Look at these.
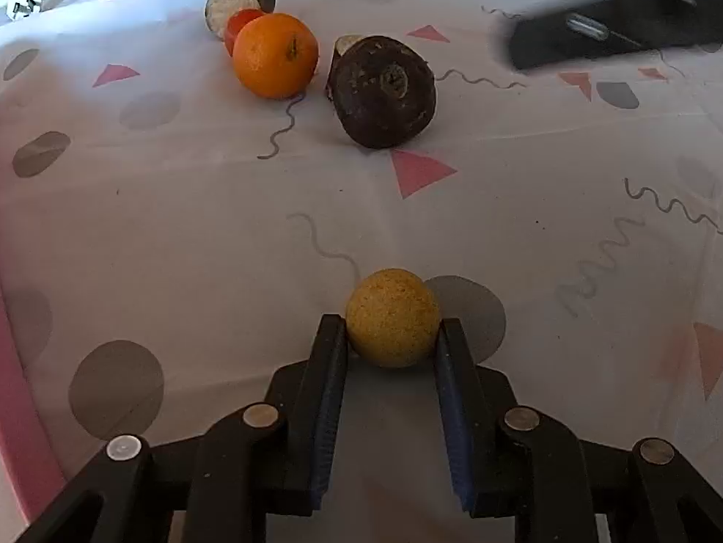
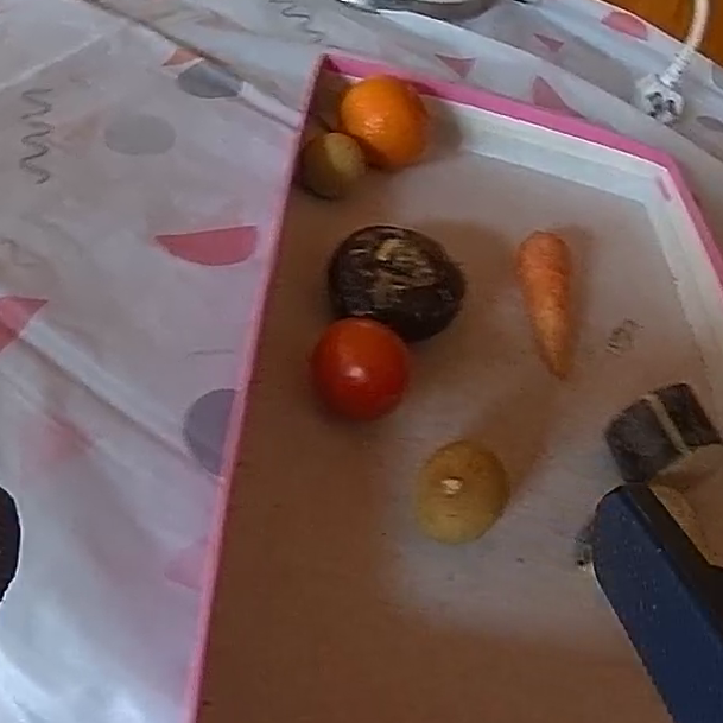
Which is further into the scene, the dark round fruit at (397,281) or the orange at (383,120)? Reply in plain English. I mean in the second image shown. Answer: Seen from the camera, of the dark round fruit at (397,281) and the orange at (383,120) the further one is the orange.
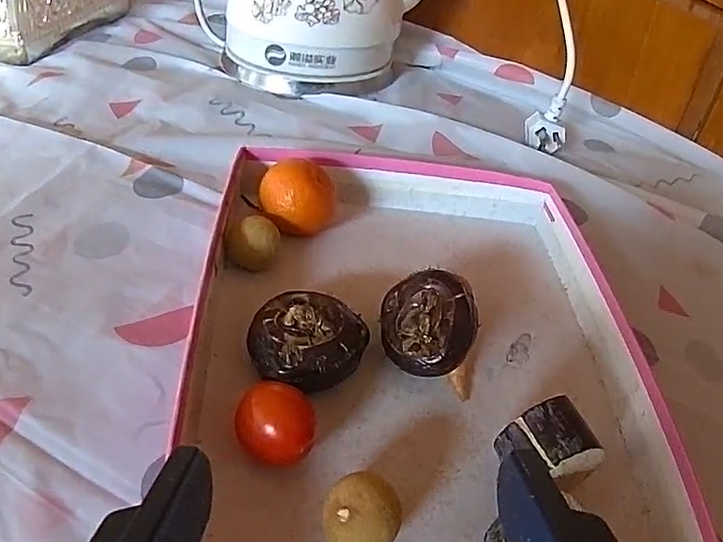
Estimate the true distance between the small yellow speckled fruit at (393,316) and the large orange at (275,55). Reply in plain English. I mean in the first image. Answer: A string stretched from the small yellow speckled fruit at (393,316) to the large orange at (275,55) would measure 0.125 m.
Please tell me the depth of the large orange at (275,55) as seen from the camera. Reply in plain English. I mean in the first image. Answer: The image puts the large orange at (275,55) at a depth of 0.177 m.
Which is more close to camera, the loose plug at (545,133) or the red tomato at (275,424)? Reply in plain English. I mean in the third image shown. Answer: Weighing the loose plug at (545,133) against the red tomato at (275,424) for camera distance, the nearer is the red tomato.
